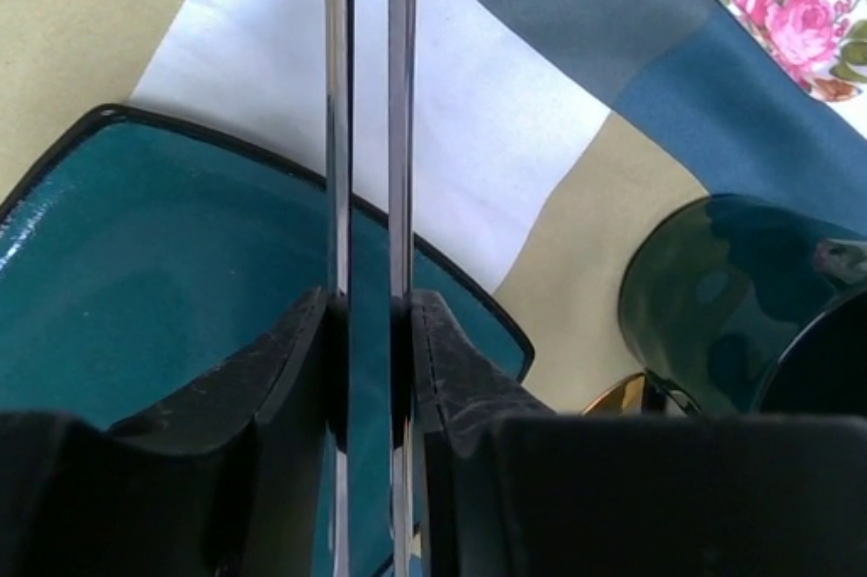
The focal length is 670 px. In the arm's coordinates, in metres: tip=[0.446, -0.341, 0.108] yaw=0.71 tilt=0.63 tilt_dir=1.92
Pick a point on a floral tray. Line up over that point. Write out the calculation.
Floral tray: pixel (828, 28)
Going straight down, the gripper lands at: (326, 219)
Error right in the image ≈ 0.192 m
Error up in the image ≈ 0.059 m
Image right, in the arm's axes = (cos(yaw), sin(yaw)) = (cos(0.71), sin(0.71)) = (0.758, 0.652)
Image up, in the arm's axes = (-sin(yaw), cos(yaw)) = (-0.652, 0.758)
Move = error right * image right + error up * image up = 0.192 * (0.758, 0.652) + 0.059 * (-0.652, 0.758) = (0.107, 0.170) m
New position = tip + move = (0.446, -0.341) + (0.107, 0.170) = (0.553, -0.171) m
Distance to move = sqrt(0.107^2 + 0.170^2) = 0.201 m
Lined up before moving (within 0.02 m)? 0.201 >= 0.02, so no
